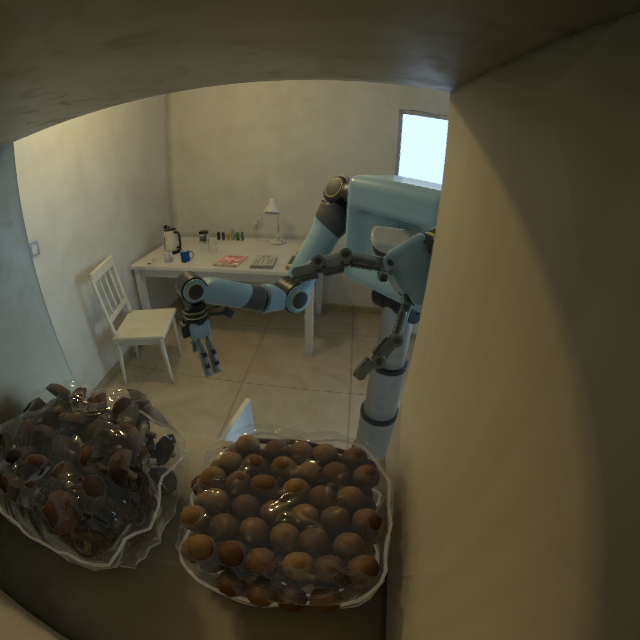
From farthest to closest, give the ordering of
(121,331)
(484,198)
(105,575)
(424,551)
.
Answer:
(121,331) → (105,575) → (424,551) → (484,198)

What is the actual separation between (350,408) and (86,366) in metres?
1.976

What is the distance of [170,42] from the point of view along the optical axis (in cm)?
8.3

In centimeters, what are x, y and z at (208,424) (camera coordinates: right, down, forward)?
(-74.2, 69.5, 205.4)

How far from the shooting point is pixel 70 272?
1799 millimetres

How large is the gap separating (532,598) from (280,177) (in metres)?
3.146

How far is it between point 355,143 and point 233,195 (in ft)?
4.081

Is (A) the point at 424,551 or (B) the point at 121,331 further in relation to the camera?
(B) the point at 121,331

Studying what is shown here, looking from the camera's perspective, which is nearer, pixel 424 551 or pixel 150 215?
pixel 424 551

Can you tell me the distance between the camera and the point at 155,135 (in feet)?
8.196

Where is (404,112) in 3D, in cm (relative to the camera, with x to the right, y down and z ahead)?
(74.0, -181.8, 245.7)

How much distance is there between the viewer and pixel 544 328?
0.078 m

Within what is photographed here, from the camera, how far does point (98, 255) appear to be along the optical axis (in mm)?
2078

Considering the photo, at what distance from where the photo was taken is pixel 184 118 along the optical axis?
2601 millimetres

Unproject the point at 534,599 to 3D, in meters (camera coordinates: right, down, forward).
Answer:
(0.055, 0.071, 0.050)

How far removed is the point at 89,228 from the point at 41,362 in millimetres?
2224

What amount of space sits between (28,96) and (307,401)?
2.317 m

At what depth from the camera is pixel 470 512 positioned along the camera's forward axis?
0.105 m

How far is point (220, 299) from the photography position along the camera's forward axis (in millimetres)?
803

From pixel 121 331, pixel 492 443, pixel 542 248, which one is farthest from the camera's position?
pixel 121 331

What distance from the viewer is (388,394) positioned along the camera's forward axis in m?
1.049

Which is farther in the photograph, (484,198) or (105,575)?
(105,575)

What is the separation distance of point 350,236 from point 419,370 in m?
0.704
